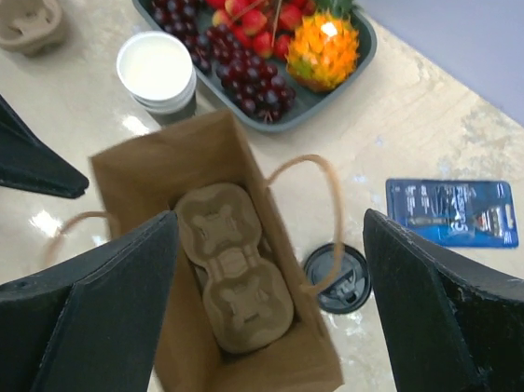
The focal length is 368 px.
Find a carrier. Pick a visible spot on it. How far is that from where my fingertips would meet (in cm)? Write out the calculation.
Where the fingertips would meet: at (270, 218), depth ≈ 14.9 cm
Carrier: at (234, 267), depth ≈ 48.1 cm
Forward = object depth − fingertip depth = 48.1 − 14.9 = 33.2 cm
Right of the fingertips ≈ -5.0 cm
Down from the fingertips ≈ 10.4 cm
Straight-line distance = √(forward² + right² + down²) = √(33.2² + (-5.0)² + 10.4²) = 35.1 cm
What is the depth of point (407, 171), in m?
0.568
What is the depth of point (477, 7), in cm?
50.2
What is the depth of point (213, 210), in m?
0.503
